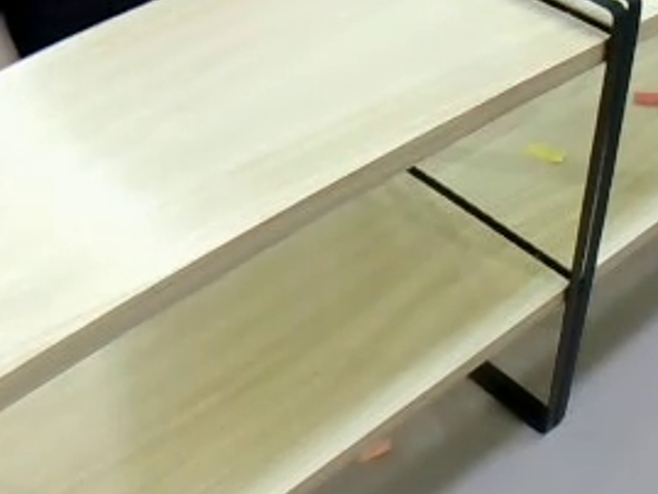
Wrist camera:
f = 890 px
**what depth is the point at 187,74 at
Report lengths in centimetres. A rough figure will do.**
~42 centimetres.

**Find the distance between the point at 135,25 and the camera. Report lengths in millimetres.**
~456 millimetres.

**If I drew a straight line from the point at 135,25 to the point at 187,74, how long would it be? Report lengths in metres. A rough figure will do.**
~0.06 metres.

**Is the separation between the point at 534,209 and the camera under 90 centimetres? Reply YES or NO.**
YES.

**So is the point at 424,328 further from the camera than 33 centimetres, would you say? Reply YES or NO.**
YES.

